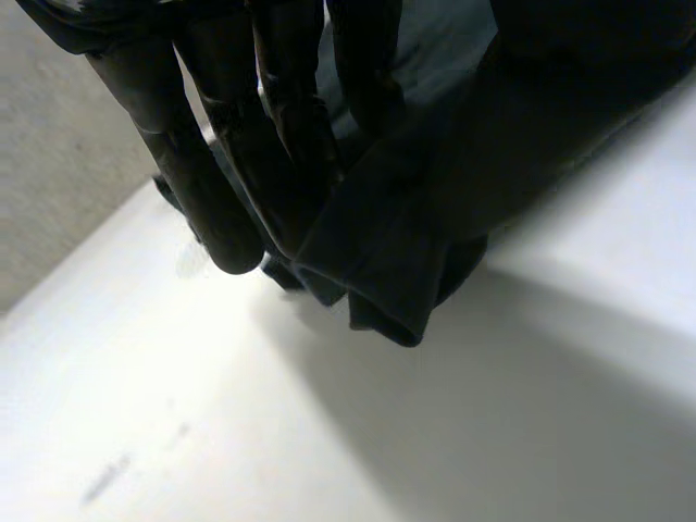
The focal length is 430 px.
Does the point at <47, 170> appear closer to the camera than the point at <345, 459> in this picture? Return a boolean.
false
Does the point at <500, 502> appear closer to the camera than the point at <157, 208> in this picture? Return a boolean.
true
Does the point at <29, 418> appear closer to the camera than the point at <23, 234> in this picture? Return a boolean.
true
Check: the point at <62, 116> nearer than 50 centimetres to camera? Return a boolean.
false
Not the pixel distance, the real one: how far is the point at <29, 418> from the point at <62, 116>? (Unit: cm)
48.3 centimetres
